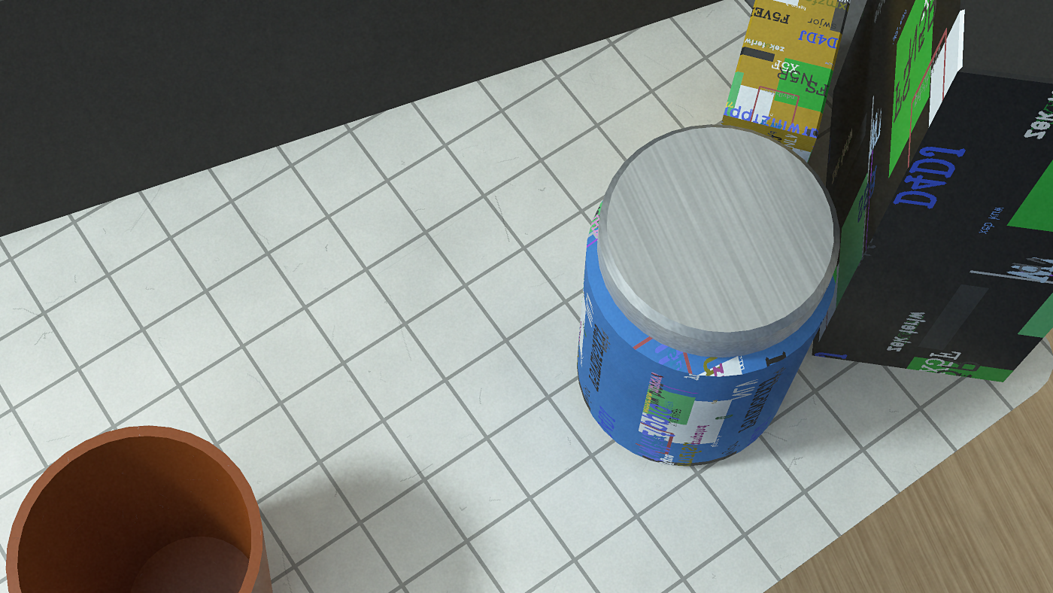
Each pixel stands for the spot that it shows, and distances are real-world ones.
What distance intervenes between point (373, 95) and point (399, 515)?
148 mm

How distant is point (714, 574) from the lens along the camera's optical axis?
45.3 centimetres

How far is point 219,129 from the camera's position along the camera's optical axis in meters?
0.49

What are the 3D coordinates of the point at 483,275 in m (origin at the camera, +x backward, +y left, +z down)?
(-0.493, 0.015, -0.007)

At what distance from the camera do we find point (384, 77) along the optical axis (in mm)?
499

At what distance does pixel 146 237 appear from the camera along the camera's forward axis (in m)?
0.50

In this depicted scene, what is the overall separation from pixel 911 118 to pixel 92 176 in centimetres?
27.3

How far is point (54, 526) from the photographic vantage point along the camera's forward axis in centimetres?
39.7

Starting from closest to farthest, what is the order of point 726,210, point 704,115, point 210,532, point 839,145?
point 726,210, point 210,532, point 839,145, point 704,115

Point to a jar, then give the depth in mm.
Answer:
[703, 291], 370 mm

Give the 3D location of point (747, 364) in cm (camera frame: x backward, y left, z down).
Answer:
(-38.2, -5.8, 1.8)

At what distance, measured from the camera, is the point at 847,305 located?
17.31 inches

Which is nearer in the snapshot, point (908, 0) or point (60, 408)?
point (908, 0)

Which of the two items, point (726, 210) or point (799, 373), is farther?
point (799, 373)

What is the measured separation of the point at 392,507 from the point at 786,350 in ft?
0.48

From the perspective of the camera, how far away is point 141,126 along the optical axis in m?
0.47

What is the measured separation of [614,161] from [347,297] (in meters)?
0.10

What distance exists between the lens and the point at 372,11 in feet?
1.51
